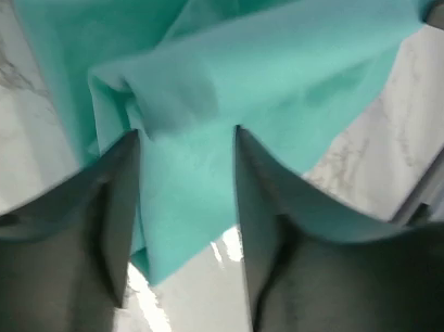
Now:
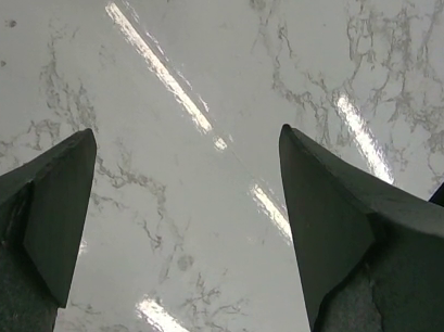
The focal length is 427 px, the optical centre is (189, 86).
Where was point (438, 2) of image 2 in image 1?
[365, 142]
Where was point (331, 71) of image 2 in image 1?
hidden
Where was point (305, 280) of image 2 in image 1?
on the gripper
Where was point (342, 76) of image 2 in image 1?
hidden
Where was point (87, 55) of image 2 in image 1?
hidden
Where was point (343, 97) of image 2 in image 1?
hidden
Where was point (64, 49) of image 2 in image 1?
hidden
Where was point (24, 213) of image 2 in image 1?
on the gripper
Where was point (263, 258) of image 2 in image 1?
out of view
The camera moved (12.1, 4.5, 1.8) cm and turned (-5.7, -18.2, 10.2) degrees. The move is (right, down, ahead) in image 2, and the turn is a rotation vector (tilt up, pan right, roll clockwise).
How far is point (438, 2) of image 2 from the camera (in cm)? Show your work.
In image 1: (365, 142)
Lens distortion: small
Without the rotation = (365, 142) rotated by (5.7, 18.2, -10.2) degrees = (558, 54)
Parallax in x = 558 - 438 = 120 px
Pixels from centre = 558 - 189 = 369 px
Depth = (focal length * move right - pixels from centre * move ahead) / parallax = (427 * 12.1 - 369 * 1.8) / 120 = (5166.7 - 664.2) / 120 = 4502.5 / 120 = 37.5 cm
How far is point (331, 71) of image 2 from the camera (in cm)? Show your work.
In image 1: hidden, so can't triangulate
Estimated depth ~ 33.8 cm
